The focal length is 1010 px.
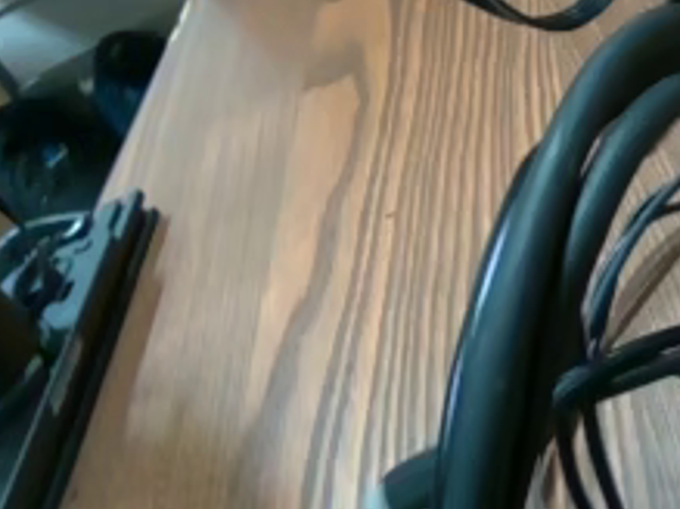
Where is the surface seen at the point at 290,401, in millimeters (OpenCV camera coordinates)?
(-17, 55, 384)

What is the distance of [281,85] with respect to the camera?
624 millimetres

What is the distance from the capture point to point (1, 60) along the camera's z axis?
2438 millimetres

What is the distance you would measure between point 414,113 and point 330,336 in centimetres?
15.1

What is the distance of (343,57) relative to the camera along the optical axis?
0.60 m

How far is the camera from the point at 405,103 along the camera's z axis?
1.696ft

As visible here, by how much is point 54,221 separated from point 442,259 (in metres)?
0.25

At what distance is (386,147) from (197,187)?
13.2 centimetres

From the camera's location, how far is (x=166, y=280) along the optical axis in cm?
51.2

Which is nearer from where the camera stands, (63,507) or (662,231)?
(662,231)

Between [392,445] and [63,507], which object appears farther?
[63,507]

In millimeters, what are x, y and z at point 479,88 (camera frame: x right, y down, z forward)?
(70, -81, 488)

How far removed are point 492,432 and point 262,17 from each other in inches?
27.22

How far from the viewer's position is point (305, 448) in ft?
1.18

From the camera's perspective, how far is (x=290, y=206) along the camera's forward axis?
498 mm

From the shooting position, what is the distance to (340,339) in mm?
395

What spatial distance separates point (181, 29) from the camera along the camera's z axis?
2.695ft

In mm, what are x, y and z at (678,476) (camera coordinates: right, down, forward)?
(92, 60, 265)

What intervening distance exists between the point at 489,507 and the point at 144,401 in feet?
1.23

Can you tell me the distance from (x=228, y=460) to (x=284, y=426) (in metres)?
0.02
